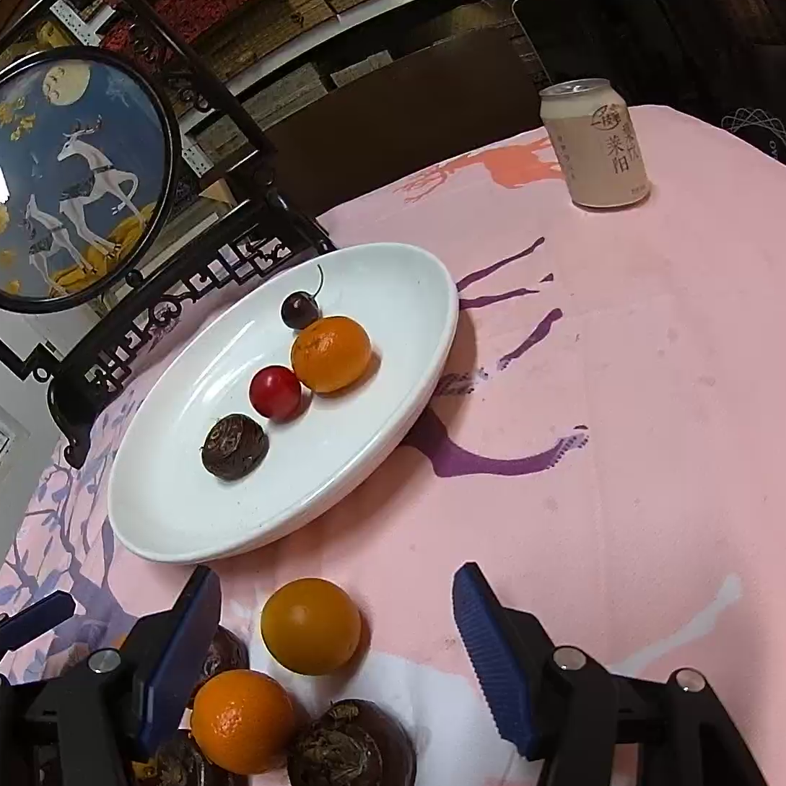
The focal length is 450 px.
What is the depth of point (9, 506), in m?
1.061
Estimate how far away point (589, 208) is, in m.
0.241
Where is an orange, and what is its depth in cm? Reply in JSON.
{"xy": [312, 625], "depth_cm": 14.0}
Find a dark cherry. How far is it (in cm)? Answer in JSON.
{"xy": [301, 309], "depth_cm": 30.2}
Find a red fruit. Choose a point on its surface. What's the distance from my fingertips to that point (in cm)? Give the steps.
Where the fingertips would meet: at (343, 581), depth ≈ 12.9 cm
Red fruit: at (276, 393), depth ≈ 24.7 cm
Ahead = object depth - fingertip depth = 24.7 - 12.9 = 11.8 cm
Right of the fingertips ≈ -3.7 cm
Down from the fingertips ≈ -7.4 cm
Total distance = sqrt(ahead^2 + right^2 + down^2) = sqrt(11.8^2 + (-3.7)^2 + (-7.4)^2) = 14.4 cm
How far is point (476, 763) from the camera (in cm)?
10.8
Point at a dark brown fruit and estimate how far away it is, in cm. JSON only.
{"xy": [234, 447], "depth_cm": 23.7}
